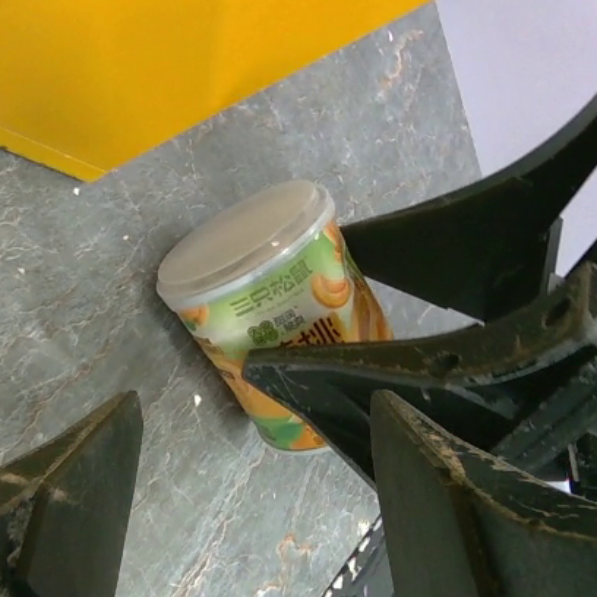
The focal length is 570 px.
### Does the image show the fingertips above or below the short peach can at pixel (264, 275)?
below

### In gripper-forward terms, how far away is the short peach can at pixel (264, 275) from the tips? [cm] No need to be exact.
6cm

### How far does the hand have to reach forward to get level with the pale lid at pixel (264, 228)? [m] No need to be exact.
0.08m

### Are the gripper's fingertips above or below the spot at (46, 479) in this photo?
above

